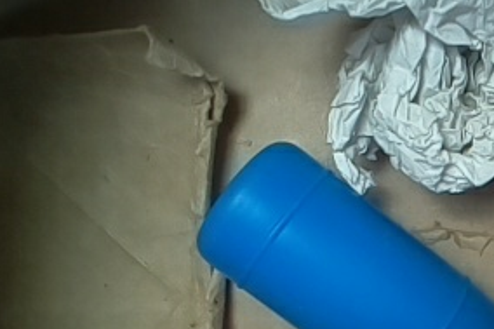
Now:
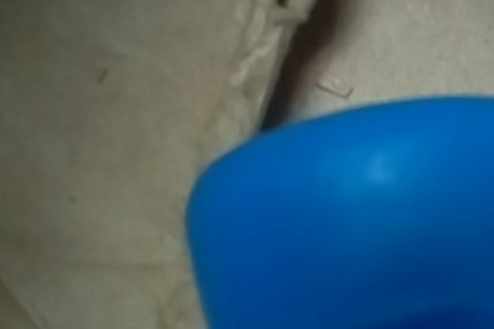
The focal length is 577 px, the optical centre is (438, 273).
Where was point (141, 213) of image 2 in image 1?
[177, 211]
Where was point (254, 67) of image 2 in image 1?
[203, 145]
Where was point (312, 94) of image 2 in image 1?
[235, 146]
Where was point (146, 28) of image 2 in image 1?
[161, 135]
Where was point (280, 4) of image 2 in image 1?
[209, 118]
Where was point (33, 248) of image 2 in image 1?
[137, 234]
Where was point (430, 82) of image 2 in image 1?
[283, 132]
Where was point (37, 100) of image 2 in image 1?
[124, 172]
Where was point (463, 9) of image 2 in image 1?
[290, 97]
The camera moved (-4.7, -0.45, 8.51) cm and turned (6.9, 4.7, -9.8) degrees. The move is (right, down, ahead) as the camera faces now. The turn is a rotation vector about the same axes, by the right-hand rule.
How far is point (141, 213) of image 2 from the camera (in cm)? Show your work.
Match in image 1: (177, 211)
Lens distortion: too large to triangulate
Depth ≈ 6.2 cm
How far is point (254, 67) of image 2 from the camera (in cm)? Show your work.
Match in image 1: (203, 145)
Lens distortion: small
Corrected for the turn = (203, 145) rotated by (-6.9, -4.7, 9.8) degrees = (172, 170)
Disparity in y = 170 - 67 = 103 px
Pixels from centre = 170 - 273 = -103 px
Depth = (focal length * move down - pixels from centre * move ahead) / disparity = (577 * (-0.45) - (-103) * 8.51) / 103 = (-259.65 - (-876.53)) / 103 = 616.88 / 103 = 6.0 cm
